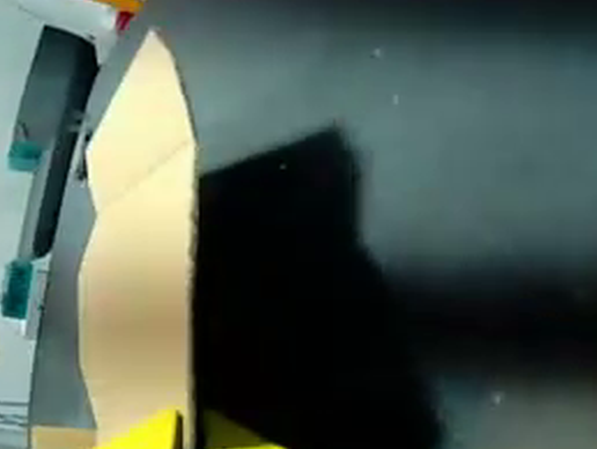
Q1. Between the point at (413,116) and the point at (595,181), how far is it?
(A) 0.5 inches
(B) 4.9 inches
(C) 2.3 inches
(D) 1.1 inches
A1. C

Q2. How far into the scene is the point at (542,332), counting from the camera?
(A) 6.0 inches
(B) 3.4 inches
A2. B

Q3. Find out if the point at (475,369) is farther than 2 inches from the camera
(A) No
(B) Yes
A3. B

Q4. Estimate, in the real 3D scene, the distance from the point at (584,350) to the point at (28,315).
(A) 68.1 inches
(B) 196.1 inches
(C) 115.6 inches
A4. C

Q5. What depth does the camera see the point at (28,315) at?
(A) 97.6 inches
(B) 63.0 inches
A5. A

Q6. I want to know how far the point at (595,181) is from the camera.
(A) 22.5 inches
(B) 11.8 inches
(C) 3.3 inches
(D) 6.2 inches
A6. C

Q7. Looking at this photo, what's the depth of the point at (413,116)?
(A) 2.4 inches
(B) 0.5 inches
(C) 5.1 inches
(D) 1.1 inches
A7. C

